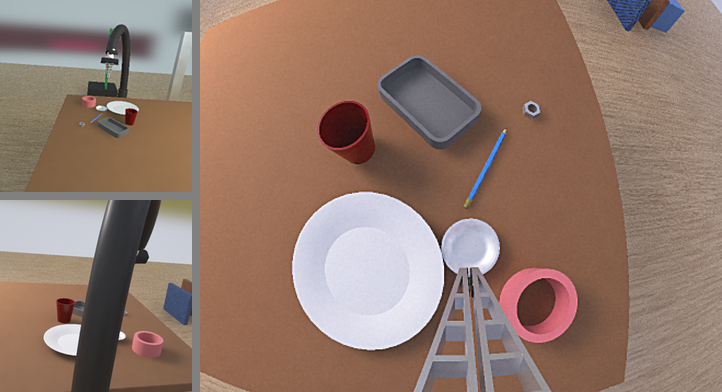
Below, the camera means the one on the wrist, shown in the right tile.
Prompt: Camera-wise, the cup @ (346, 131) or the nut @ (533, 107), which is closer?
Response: The cup

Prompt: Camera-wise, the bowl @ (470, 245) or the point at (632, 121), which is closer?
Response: The bowl @ (470, 245)

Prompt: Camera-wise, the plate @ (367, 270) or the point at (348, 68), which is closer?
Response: The plate @ (367, 270)

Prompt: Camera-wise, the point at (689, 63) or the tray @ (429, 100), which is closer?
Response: The tray @ (429, 100)

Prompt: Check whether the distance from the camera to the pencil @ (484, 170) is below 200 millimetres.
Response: No

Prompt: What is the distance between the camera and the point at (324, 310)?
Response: 319 millimetres

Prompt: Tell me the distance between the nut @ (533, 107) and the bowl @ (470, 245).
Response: 253 millimetres

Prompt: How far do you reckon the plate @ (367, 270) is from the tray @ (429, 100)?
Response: 281 millimetres

